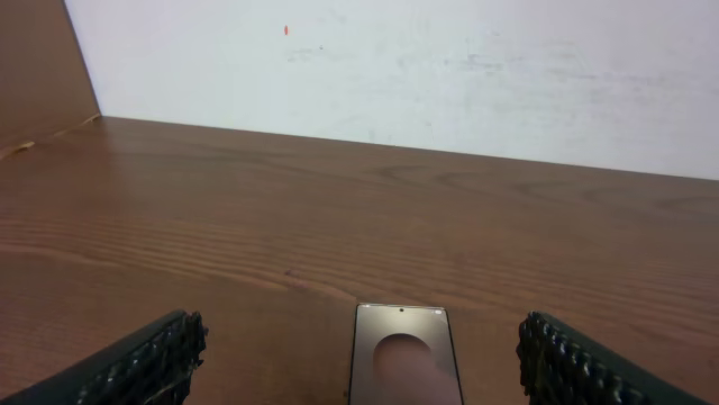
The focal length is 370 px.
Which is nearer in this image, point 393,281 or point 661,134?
point 393,281

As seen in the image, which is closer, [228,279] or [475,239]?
[228,279]

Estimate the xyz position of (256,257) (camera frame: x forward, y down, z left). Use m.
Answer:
(0.362, 0.053, 0.105)

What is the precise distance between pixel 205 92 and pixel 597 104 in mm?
622

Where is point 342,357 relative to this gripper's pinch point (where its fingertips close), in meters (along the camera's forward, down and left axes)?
(0.178, 0.082, 0.014)

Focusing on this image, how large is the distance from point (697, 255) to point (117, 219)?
0.649 m

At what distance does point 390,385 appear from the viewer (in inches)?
10.11

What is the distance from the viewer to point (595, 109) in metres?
0.550

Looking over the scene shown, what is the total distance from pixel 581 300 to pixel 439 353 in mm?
156

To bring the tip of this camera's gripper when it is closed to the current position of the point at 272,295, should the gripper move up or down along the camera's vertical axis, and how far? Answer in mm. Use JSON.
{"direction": "down", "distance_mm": 47}

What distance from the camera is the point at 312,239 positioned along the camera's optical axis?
39.2cm

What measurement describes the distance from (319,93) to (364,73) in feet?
0.262

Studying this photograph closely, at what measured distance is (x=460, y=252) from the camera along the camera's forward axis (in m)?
0.388

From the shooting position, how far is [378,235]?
0.405 metres

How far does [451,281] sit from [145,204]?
358 mm

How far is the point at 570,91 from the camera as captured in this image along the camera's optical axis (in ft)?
1.769

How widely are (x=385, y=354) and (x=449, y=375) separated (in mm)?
49

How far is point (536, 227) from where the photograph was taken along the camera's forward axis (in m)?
0.434

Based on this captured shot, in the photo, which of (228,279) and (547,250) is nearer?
(228,279)

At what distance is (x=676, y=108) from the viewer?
0.540 m

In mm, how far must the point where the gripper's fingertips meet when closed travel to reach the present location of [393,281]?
254

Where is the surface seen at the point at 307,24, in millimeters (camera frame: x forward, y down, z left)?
(535, -263, 81)

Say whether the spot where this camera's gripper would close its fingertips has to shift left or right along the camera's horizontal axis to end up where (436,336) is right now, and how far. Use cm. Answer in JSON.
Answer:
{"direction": "right", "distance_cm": 6.1}

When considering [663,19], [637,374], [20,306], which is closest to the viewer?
[637,374]

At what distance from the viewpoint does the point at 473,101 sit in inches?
22.13

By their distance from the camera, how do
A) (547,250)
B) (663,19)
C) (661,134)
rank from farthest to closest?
(661,134) > (663,19) > (547,250)

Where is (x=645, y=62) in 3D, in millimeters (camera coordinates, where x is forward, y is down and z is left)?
(512, -199, -402)
